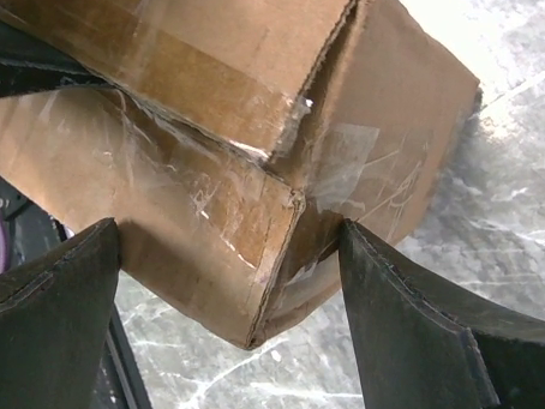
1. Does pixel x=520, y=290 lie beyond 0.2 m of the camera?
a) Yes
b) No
a
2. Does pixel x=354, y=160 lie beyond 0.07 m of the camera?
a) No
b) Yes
b
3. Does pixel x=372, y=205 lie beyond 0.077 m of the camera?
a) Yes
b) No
a
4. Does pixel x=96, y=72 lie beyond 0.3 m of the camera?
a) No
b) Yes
a
